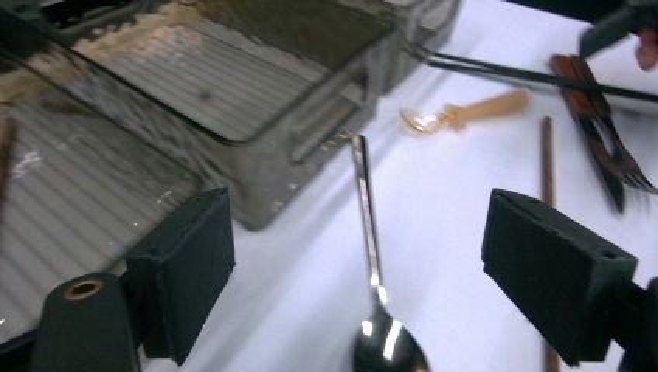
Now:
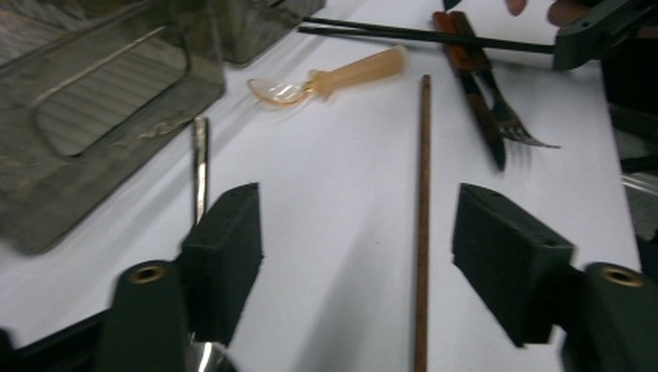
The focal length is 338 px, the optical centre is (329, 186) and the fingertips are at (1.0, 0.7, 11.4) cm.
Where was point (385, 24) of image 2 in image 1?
[507, 63]
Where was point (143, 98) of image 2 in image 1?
[334, 122]
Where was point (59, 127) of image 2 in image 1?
[297, 143]
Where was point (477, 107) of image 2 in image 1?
[595, 151]
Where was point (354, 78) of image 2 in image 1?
[483, 114]
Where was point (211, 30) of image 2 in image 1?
[379, 70]
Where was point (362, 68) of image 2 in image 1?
[491, 107]
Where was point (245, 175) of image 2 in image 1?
[398, 190]
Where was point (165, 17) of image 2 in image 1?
[362, 65]
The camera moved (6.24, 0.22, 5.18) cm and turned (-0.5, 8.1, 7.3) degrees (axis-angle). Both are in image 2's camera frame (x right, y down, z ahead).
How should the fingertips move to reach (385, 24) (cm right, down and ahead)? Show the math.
Same point in image 1: (507, 63)
Lens distortion: small
With the camera's turn undone = (507, 63) rotated by (0.5, -8.1, -7.3) degrees = (435, 49)
Disparity in x = 435 - 385 = 50 px
Pixels from centre = 435 - 329 = 106 px
Depth = (focal length * move right - pixels from centre * move ahead) / disparity = (338 * 6.24 - 106 * 5.18) / 50 = (2109.12 - 549.08) / 50 = 1560.04 / 50 = 31.2 cm
Right of the camera: about 5.3 cm
Down from the camera: about -15.1 cm
Offset = (right, down, depth) - fingertips = (5.3, -15.1, 31.2) - (1.0, 0.7, 11.4) = (4.3, -15.8, 19.8) cm
Between the fingers? no
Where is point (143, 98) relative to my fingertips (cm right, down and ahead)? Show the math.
Same point in image 1: (334, 122)
Lens distortion: small
With the camera's turn undone = (334, 122) rotated by (0.5, -8.1, -7.3) degrees = (278, 121)
Disparity in x = 278 - 143 = 135 px
Pixels from centre = 278 - 329 = -51 px
Depth = (focal length * move right - pixels from centre * move ahead) / disparity = (338 * 6.24 - (-51) * 5.18) / 135 = (2109.12 - (-264.18)) / 135 = 2373.3 / 135 = 17.6 cm
Right of the camera = (x - centre x) * depth / focal length = (143 - 329) * 17.6 / 338 = -9.7 cm
Down from the camera = (y - centre y) * depth / focal length = (98 - 186) * 17.6 / 338 = -4.6 cm
Offset = (right, down, depth) - fingertips = (-9.7, -4.6, 17.6) - (1.0, 0.7, 11.4) = (-10.7, -5.3, 6.2) cm
Between the fingers? no
